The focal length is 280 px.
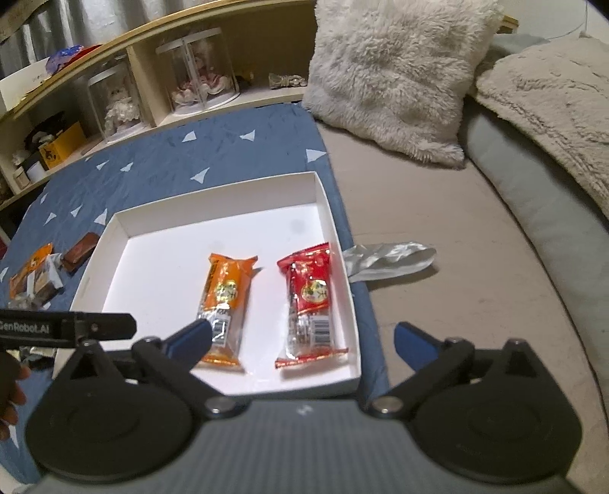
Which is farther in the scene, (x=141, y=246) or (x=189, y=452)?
(x=141, y=246)

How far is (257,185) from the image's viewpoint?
366 mm

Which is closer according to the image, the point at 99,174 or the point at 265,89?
the point at 99,174

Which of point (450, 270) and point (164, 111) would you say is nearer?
point (450, 270)

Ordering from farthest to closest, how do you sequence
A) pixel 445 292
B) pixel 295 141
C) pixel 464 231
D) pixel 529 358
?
pixel 295 141
pixel 464 231
pixel 445 292
pixel 529 358

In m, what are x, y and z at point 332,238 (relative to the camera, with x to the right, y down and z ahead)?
(0.029, -0.021, 0.298)

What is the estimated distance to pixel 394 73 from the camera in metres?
0.380

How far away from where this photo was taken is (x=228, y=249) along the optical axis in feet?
1.151

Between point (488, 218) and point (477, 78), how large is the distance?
24.7 centimetres

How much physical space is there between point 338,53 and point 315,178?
0.278m

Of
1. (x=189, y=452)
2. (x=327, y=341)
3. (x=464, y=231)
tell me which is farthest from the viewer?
(x=464, y=231)

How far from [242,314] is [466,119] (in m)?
0.495

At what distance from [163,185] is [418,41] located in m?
0.508

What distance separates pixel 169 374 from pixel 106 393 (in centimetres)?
1.9

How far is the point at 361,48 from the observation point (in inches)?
14.68

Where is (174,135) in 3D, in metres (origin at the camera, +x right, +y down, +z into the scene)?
(-0.307, -0.290, 0.574)

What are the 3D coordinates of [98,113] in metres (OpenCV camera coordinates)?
(-0.589, -0.413, 0.565)

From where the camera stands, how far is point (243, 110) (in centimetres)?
59.6

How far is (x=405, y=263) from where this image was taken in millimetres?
312

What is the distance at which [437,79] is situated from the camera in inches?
14.03

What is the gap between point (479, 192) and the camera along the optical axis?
40.2 cm

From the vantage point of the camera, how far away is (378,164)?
45.8cm

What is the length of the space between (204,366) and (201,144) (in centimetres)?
45.4
